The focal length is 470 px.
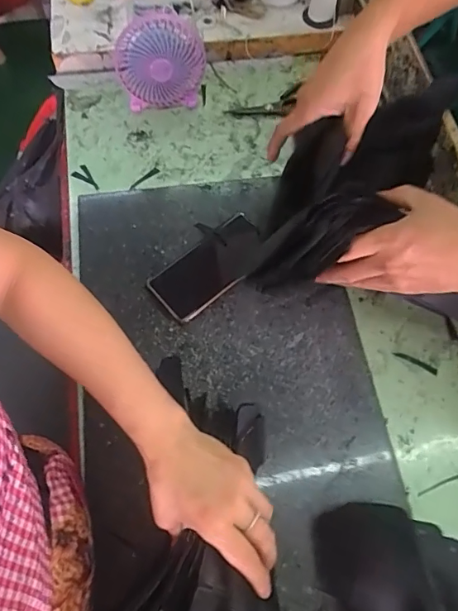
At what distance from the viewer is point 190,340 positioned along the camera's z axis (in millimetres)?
572

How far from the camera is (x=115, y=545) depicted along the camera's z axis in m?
0.480

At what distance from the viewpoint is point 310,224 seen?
0.446 m

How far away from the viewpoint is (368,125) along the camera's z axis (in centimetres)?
55.2

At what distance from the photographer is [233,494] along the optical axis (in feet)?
1.258

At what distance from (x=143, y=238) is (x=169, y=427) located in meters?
0.301

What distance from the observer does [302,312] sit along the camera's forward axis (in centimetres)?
59.1

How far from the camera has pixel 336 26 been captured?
0.797 m

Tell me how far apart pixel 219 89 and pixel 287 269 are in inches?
19.64

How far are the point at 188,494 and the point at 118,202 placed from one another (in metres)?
0.422

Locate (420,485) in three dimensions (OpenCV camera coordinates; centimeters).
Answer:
(21.7, 20.4, 55.0)

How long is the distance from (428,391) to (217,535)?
0.346 metres

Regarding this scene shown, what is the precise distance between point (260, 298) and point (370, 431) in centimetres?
20.3

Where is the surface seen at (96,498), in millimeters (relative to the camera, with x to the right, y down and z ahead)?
(-140, 203, 501)

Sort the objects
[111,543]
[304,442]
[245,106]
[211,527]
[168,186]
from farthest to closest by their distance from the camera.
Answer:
[245,106] > [168,186] > [304,442] > [111,543] > [211,527]

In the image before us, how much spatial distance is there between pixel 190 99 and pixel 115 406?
1.785 ft

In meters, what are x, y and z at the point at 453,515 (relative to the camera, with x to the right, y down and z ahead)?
(0.248, 0.232, 0.539)

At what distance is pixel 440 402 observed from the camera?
1.938 feet

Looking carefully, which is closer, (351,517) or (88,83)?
(351,517)

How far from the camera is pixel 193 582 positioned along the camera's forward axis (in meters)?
0.371

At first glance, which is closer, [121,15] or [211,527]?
[211,527]

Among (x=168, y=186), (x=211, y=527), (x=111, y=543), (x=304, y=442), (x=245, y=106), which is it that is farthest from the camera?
(x=245, y=106)

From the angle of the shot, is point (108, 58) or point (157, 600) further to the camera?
point (108, 58)
